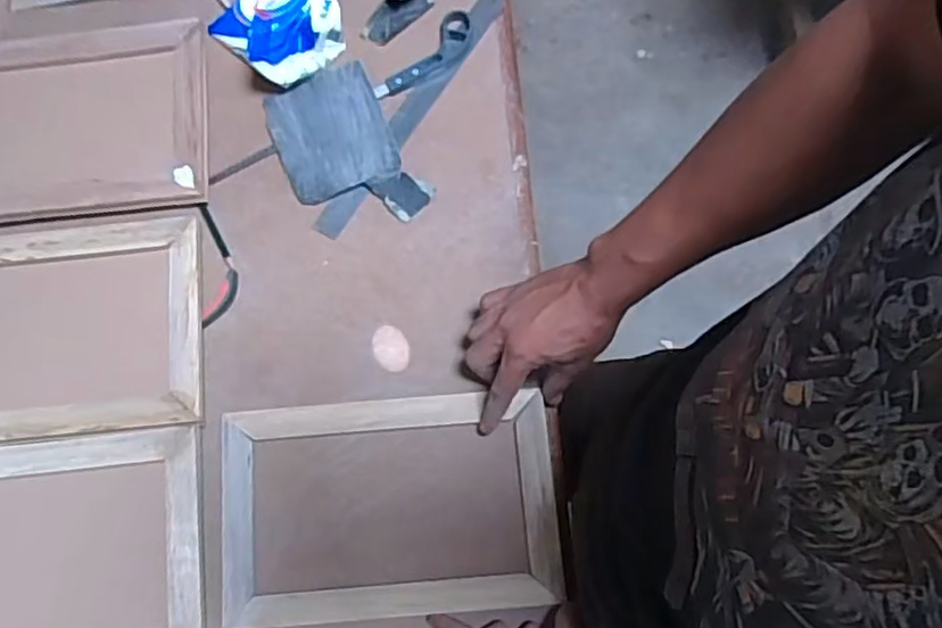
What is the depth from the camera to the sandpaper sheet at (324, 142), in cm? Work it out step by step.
Edge pixels: (318, 71), (365, 185)
Actual size across the view ≈ 12.6 cm
Apparent size = sqrt((365 - 318)^2 + (185 - 71)^2) = 123 px
Focal length ≈ 700 px
Distance = focal length * actual size / apparent size = 700 * 12.6 / 123 = 71.7 cm
